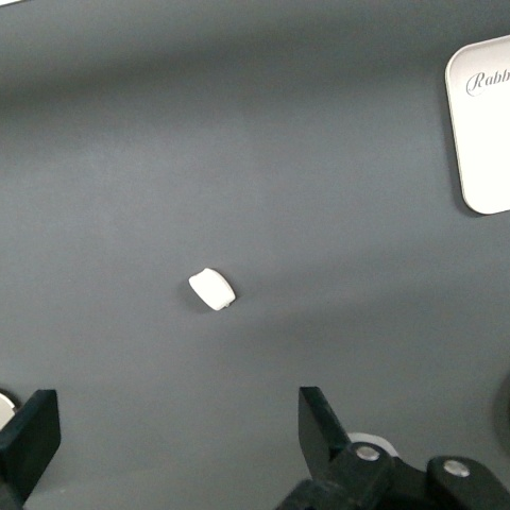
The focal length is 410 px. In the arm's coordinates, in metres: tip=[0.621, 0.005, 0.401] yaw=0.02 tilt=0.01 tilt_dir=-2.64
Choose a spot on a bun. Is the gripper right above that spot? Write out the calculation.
Bun: at (210, 288)
Going straight down, the gripper lands at: (202, 278)
Offset right in the picture ≈ 0.012 m
Offset up in the picture ≈ -0.012 m
Picture right, in the arm's axes = (cos(yaw), sin(yaw)) = (cos(0.02), sin(0.02)) = (1.000, 0.020)
Picture up, in the arm's axes = (-sin(yaw), cos(yaw)) = (-0.020, 1.000)
Move = offset right × picture right + offset up × picture up = 0.012 × (1.000, 0.020) + (-0.012) × (-0.020, 1.000) = (0.012, -0.012) m
New position = tip + move = (0.621, 0.005) + (0.012, -0.012) = (0.633, -0.007) m
Length of the move = √(0.012² + (-0.012)²) = 0.017 m
Lined up (within 0.02 m)? 0.017 < 0.02, so yes
